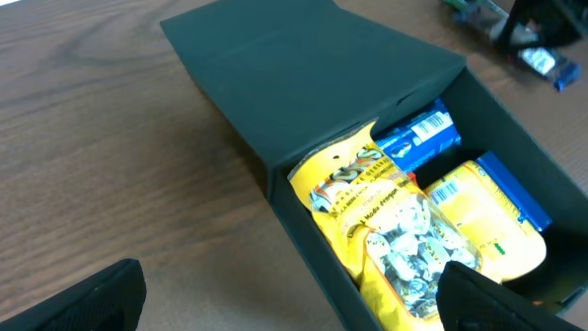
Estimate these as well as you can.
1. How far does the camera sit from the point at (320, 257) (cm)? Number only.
23.3
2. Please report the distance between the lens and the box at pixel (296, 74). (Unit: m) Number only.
0.294
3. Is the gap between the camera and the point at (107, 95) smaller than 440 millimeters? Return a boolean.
True
